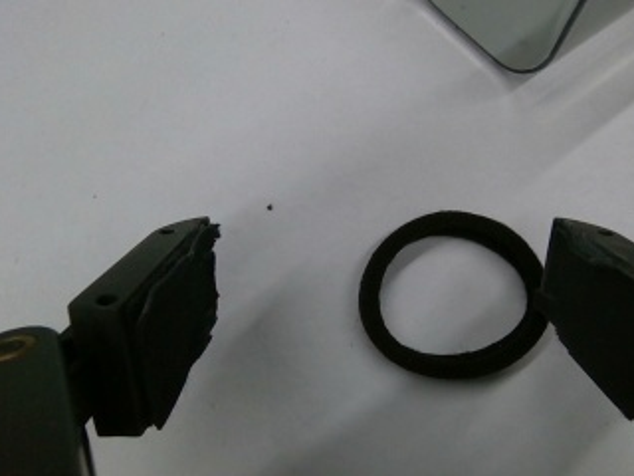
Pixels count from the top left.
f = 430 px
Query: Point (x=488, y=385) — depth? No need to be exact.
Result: 10 centimeters
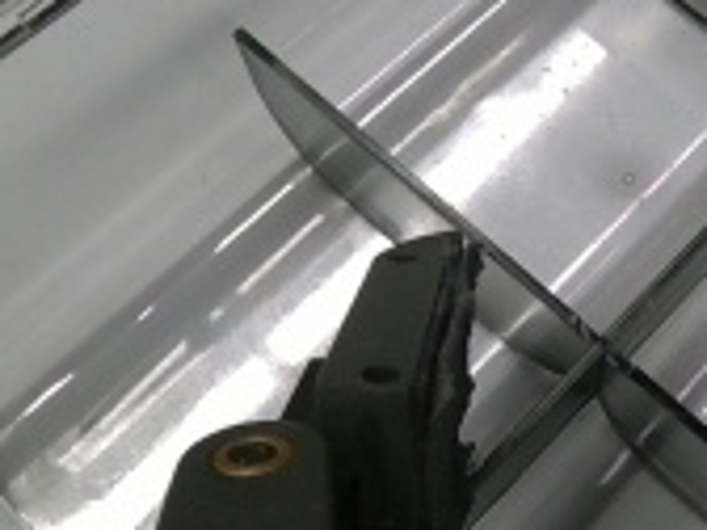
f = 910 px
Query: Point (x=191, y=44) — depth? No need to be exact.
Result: 15 centimeters
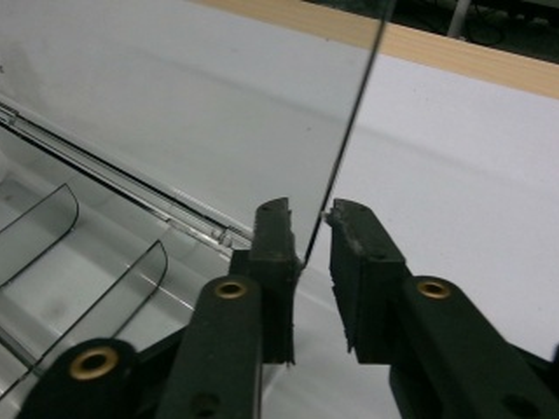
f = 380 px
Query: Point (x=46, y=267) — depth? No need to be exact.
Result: 17 centimeters
